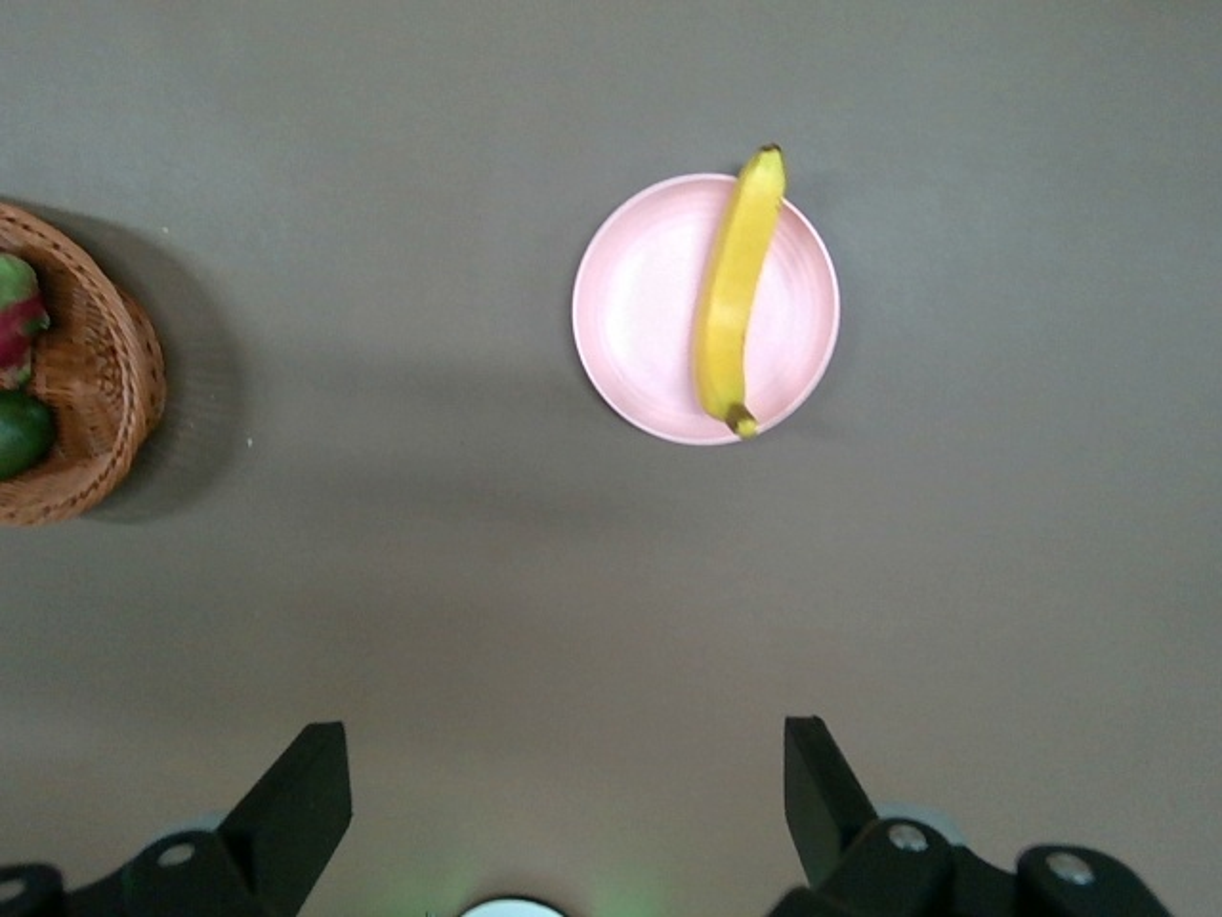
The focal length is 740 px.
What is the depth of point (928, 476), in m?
0.584
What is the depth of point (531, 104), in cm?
54.3
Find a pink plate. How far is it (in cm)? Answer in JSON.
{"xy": [640, 316], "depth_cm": 56.5}
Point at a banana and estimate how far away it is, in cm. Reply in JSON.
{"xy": [736, 287], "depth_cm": 51.1}
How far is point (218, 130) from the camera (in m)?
0.561
